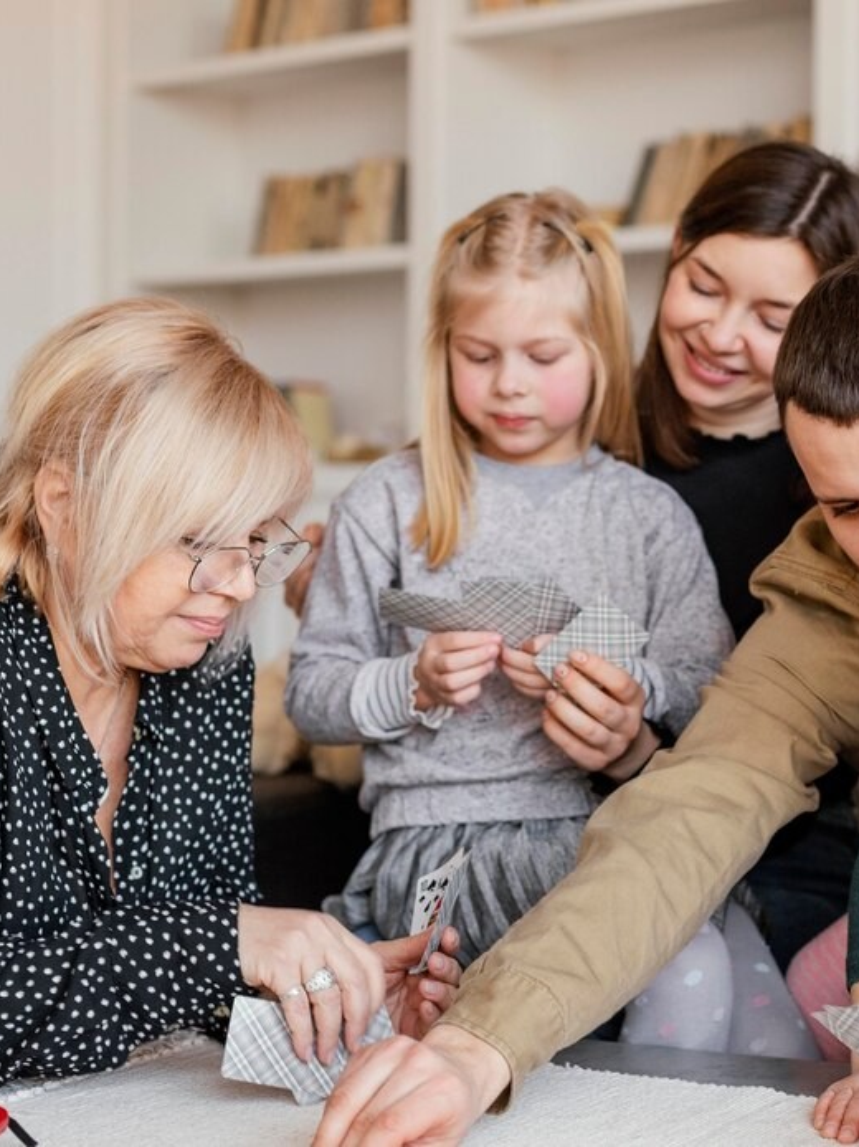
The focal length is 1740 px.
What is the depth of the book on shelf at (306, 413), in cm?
445.3
